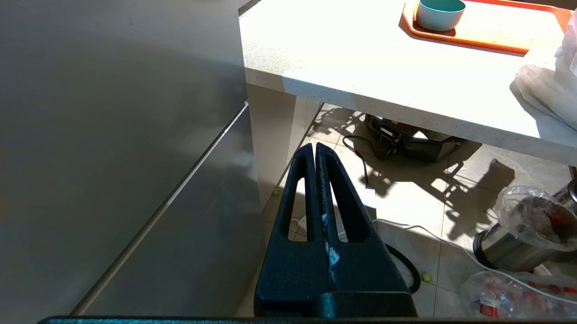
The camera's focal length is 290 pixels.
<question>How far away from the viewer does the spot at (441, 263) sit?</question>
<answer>1.17 m.</answer>
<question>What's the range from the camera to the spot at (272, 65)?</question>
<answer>0.62 m.</answer>
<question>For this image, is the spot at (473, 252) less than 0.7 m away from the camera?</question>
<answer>No.</answer>
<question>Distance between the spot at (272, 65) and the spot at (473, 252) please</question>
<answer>1.14 m.</answer>
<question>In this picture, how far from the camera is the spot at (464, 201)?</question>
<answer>1.37 m.</answer>
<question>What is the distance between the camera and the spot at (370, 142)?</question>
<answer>1.61 m.</answer>
